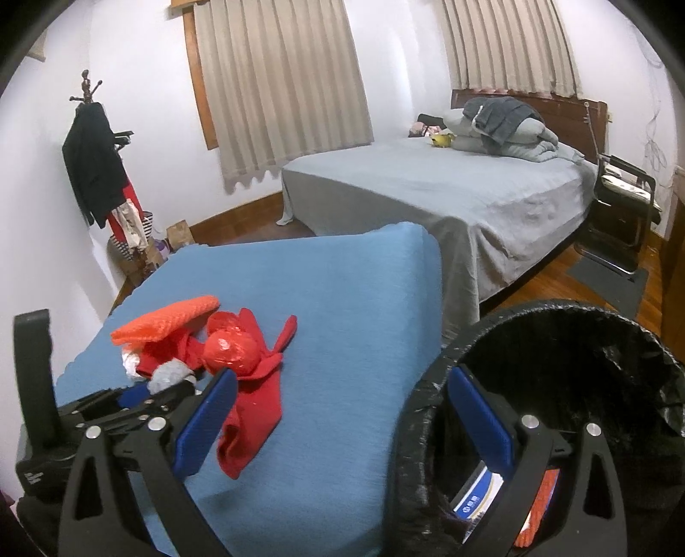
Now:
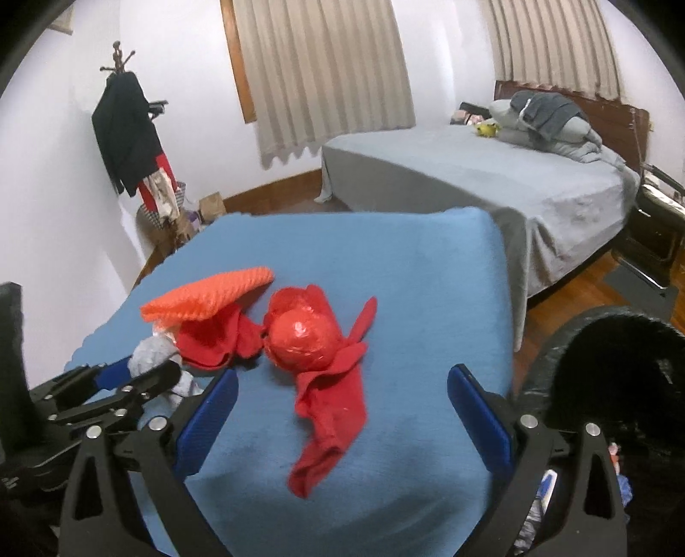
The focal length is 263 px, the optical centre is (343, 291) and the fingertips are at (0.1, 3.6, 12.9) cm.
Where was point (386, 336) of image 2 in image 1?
[304, 347]
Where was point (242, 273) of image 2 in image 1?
[190, 301]
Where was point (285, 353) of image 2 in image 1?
[214, 363]
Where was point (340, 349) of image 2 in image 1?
[263, 359]
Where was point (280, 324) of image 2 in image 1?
[210, 340]
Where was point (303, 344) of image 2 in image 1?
[225, 355]
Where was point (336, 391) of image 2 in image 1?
[258, 393]
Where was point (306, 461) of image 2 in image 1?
[232, 447]
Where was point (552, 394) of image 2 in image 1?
[445, 390]
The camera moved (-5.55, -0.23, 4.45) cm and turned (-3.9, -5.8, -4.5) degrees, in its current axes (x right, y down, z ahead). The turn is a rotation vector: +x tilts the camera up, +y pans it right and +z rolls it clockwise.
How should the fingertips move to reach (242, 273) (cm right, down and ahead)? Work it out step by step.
In image 1: (190, 301)
Lens distortion: too large to triangulate
Estimated depth: about 28.4 cm
Right of the camera: about -11.5 cm
Down from the camera: about -2.1 cm
Offset = (right, down, depth) - fingertips = (-11.5, -2.1, 28.4) - (0.1, 3.6, 12.9) = (-11.6, -5.7, 15.5) cm
Between the fingers? no
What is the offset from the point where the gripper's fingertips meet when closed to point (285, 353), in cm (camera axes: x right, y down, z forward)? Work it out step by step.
In image 1: (214, 363)
Lens distortion: too large to triangulate
Estimated depth: about 17.1 cm
Right of the camera: about -3.9 cm
Down from the camera: about 4.2 cm
Offset = (right, down, depth) - fingertips = (-3.9, 4.2, 17.1) - (0.1, 3.6, 12.9) = (-4.0, 0.6, 4.2) cm
Between the fingers? no
